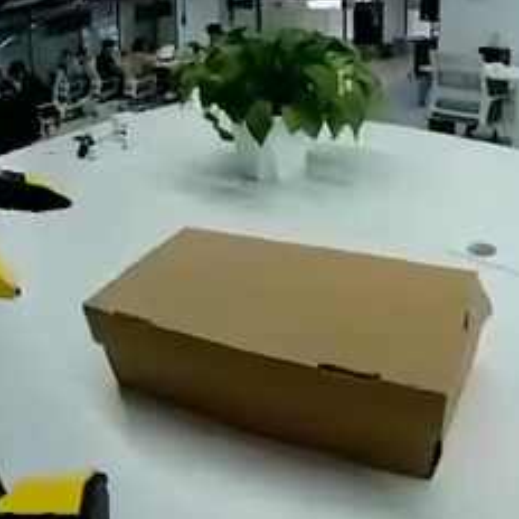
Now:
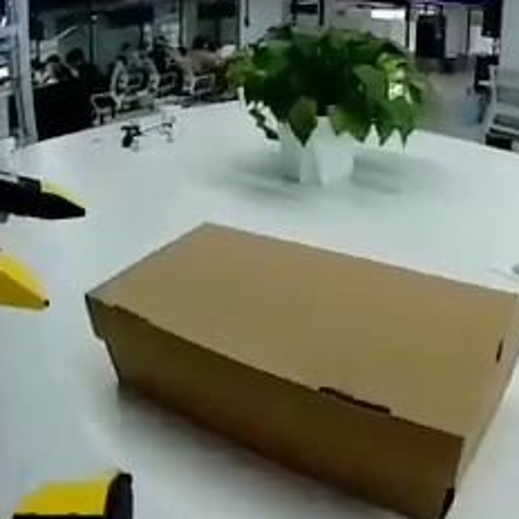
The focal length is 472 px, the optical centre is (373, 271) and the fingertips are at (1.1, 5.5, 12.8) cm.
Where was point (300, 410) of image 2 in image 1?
[295, 388]
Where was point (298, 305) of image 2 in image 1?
[284, 296]
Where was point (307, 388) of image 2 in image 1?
[306, 366]
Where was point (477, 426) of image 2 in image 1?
[454, 388]
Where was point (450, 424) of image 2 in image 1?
[434, 384]
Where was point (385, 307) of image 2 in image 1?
[362, 292]
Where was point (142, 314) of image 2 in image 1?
[142, 316]
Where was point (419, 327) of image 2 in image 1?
[394, 307]
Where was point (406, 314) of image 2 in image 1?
[380, 296]
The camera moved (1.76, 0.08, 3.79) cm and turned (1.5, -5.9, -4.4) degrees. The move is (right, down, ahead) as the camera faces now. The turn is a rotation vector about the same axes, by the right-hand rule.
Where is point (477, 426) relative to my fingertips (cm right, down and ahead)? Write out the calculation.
In image 1: (454, 388)
Lens distortion: too large to triangulate
Depth by eye ~ 23.0 cm
Right of the camera ~ 5.4 cm
Down from the camera ~ 8.0 cm
From the fingertips = (right, down, depth) - fingertips = (5.4, 8.0, 23.0) - (1.1, 5.5, 12.8) = (4.3, 2.5, 10.2) cm
Between the fingers? no
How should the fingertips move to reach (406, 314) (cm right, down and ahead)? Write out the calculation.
In image 1: (380, 296)
Lens distortion: small
With the camera's turn undone = (380, 296) rotated by (-1.5, 5.9, 4.4) degrees = (426, 311)
Shift in x = 426 - 406 = 20 px
Pixels from centre = 426 - 373 = 53 px
Depth = (focal length * move right - pixels from centre * move ahead) / shift = (472 * 1.76 - 53 * 3.79) / 20 = (830.72 - 200.87) / 20 = 629.85 / 20 = 31.5 cm
Right of the camera = (x - centre x) * depth / focal length = (406 - 373) * 31.5 / 472 = 2.2 cm
Down from the camera = (y - centre y) * depth / focal length = (314 - 271) * 31.5 / 472 = 2.9 cm
From the fingertips = (right, down, depth) - fingertips = (2.2, 2.9, 31.5) - (1.1, 5.5, 12.8) = (1.1, -2.6, 18.7) cm
Between the fingers? no
